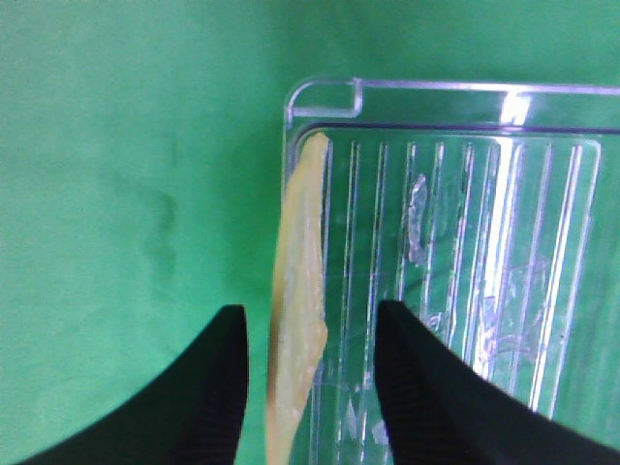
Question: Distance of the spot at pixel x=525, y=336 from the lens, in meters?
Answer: Around 0.211 m

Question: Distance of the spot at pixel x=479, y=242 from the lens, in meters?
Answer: Around 0.199 m

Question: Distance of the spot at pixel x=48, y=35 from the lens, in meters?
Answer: Around 0.170 m

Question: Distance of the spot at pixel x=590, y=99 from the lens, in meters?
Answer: Around 0.187 m

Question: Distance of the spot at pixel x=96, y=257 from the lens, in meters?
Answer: Around 0.190 m

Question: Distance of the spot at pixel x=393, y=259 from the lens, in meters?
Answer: Around 0.198 m

